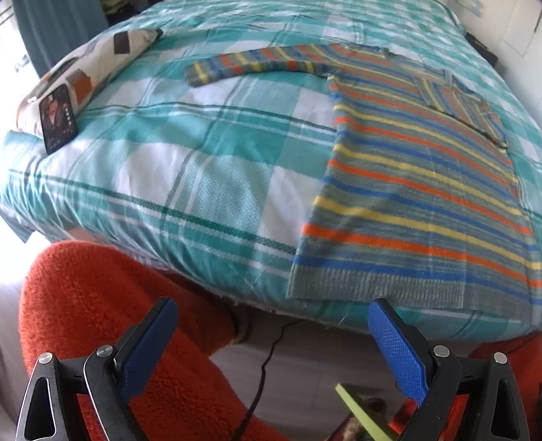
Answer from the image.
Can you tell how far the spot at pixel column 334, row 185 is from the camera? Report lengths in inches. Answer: approximately 8.9 inches
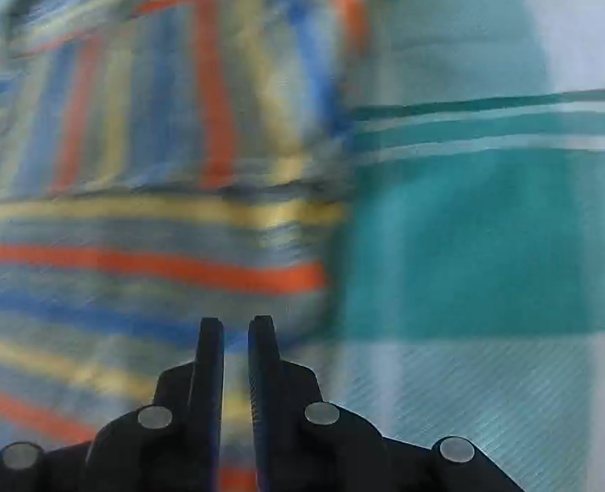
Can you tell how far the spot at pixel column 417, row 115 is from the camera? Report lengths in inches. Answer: approximately 6.6 inches
